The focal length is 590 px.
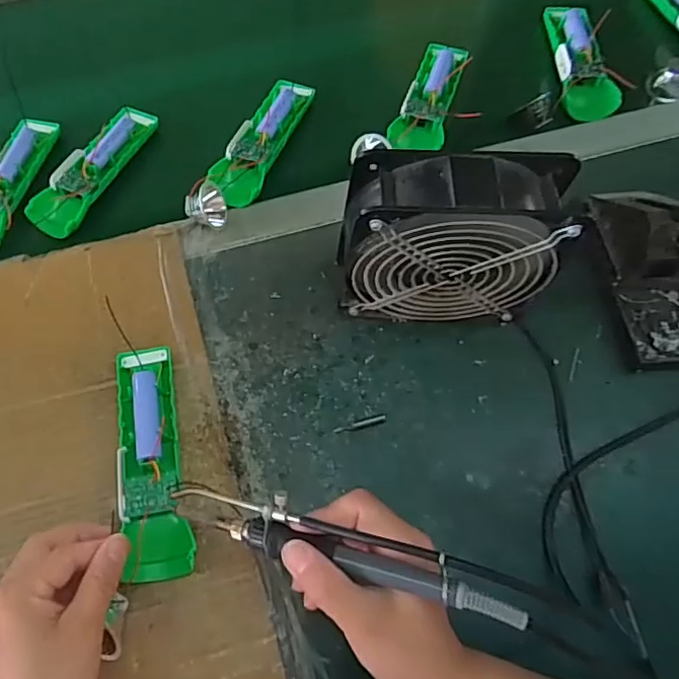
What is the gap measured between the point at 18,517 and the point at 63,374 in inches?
4.23

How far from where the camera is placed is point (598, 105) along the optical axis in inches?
21.97

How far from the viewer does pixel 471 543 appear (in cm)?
42.8

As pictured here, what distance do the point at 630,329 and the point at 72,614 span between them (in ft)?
1.405

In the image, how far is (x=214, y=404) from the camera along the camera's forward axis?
17.57 inches

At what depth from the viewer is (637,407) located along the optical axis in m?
0.469

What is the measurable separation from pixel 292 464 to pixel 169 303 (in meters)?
0.162

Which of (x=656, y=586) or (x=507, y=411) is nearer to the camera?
(x=507, y=411)

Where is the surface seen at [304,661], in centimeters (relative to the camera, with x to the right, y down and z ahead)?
(-2.6, 19.8, 38.7)

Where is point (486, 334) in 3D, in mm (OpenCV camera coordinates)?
(111, -6, 494)

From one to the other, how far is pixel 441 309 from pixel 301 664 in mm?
260

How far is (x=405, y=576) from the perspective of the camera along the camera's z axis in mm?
323

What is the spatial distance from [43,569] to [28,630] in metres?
0.034

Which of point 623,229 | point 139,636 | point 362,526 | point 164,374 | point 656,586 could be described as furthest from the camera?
point 656,586

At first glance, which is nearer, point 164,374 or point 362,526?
point 362,526

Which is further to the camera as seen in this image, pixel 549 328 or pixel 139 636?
pixel 549 328

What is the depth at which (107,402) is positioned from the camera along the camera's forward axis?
1.415 ft

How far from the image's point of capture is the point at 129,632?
37.4 centimetres

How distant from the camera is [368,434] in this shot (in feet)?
1.496

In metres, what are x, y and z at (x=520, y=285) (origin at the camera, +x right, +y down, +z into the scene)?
(0.121, -0.040, 0.438)

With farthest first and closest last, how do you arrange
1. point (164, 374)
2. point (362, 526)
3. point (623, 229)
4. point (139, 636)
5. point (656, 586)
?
point (656, 586)
point (623, 229)
point (164, 374)
point (139, 636)
point (362, 526)

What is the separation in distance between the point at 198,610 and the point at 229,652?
0.100 feet

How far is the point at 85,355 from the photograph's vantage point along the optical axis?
447 millimetres
